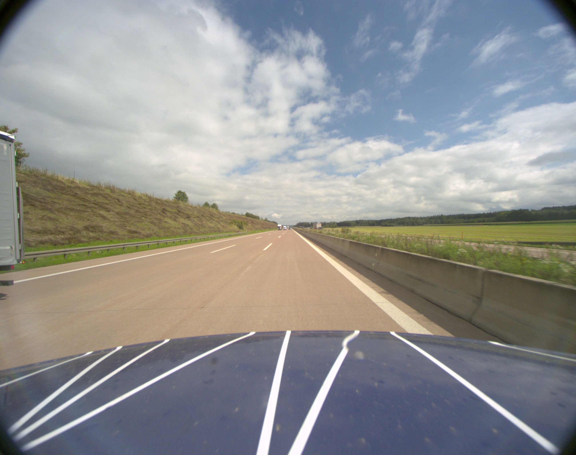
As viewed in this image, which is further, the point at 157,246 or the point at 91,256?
the point at 157,246

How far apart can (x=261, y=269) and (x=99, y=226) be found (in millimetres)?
21588

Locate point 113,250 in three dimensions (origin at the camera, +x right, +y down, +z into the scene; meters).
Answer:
(-12.56, 1.46, 14.49)

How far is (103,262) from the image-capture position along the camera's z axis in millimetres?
11645

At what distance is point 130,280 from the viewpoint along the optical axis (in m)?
7.13

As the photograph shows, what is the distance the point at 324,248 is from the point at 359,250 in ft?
20.2

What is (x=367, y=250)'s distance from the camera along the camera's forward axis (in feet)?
25.1

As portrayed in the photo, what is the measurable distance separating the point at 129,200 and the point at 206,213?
93.3ft

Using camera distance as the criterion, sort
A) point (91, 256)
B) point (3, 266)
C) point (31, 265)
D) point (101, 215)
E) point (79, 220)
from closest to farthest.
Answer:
point (3, 266) → point (31, 265) → point (91, 256) → point (79, 220) → point (101, 215)

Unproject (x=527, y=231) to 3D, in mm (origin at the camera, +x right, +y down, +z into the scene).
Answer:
(74052, 480, 62723)

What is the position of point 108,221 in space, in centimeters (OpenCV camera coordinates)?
(-2002, -93, 2243)

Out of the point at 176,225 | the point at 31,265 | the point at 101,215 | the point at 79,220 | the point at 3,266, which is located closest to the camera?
the point at 3,266

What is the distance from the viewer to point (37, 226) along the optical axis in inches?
207

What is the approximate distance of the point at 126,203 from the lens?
99.5ft

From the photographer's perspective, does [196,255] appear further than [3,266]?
Yes

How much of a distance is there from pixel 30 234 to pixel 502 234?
8521 centimetres

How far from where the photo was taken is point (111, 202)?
89.5ft

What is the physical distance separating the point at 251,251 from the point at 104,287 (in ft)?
29.5

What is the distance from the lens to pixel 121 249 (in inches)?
686

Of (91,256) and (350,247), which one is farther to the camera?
(91,256)

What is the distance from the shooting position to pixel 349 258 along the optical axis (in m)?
9.71

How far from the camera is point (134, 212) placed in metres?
29.0

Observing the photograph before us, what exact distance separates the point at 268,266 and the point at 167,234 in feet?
84.8
